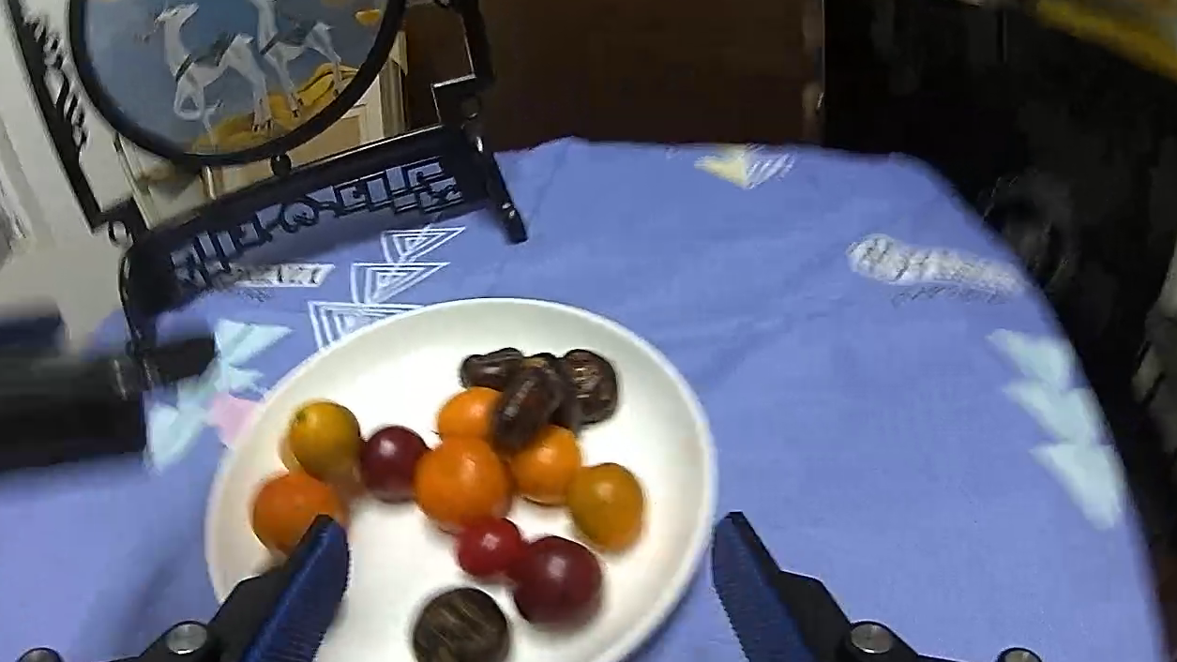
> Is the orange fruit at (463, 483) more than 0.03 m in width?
yep
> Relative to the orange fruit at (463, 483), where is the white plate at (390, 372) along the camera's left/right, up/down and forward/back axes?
left 0.058 m; up 0.049 m; forward 0.100 m
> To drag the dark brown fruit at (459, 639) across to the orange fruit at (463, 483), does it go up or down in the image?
up
